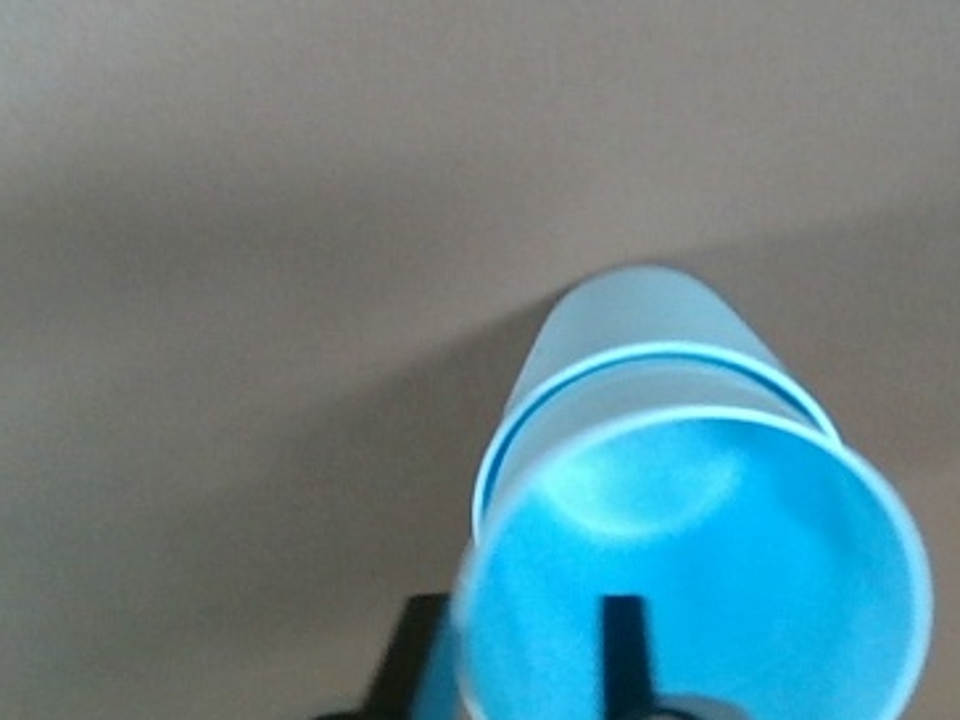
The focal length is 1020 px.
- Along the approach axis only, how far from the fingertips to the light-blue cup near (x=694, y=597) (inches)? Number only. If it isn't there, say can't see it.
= 2.3
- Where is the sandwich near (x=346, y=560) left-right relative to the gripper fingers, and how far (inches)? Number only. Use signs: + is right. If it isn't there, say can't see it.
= can't see it
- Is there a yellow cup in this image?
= No
